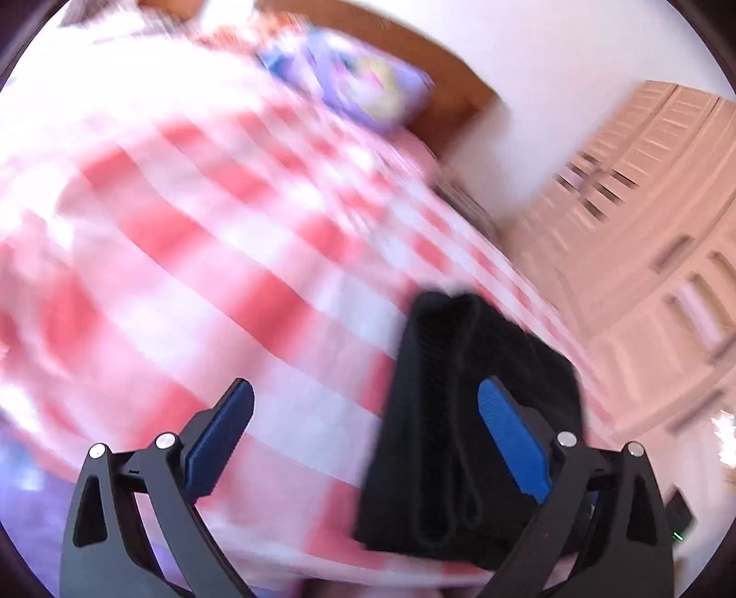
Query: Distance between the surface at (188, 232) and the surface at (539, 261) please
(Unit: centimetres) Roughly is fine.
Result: 145
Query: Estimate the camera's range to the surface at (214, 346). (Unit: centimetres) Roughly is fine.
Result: 16
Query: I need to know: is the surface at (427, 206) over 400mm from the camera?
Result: Yes.
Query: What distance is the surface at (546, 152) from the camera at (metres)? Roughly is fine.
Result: 1.36
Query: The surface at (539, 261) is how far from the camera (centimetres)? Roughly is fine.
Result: 123
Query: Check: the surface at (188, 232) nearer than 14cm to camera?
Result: No.
